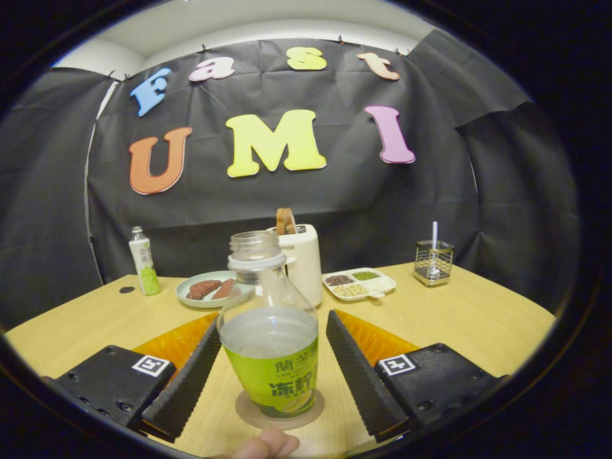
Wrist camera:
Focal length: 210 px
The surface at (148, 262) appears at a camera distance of 41.4 cm.
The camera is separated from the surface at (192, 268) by 63.5 cm.
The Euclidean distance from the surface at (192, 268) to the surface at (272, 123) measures 66.7 cm.
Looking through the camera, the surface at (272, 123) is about 64.2 cm away.
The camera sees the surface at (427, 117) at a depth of 68.1 cm.
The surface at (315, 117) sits 65.2 cm from the camera.
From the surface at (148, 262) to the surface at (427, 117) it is 124.7 cm.
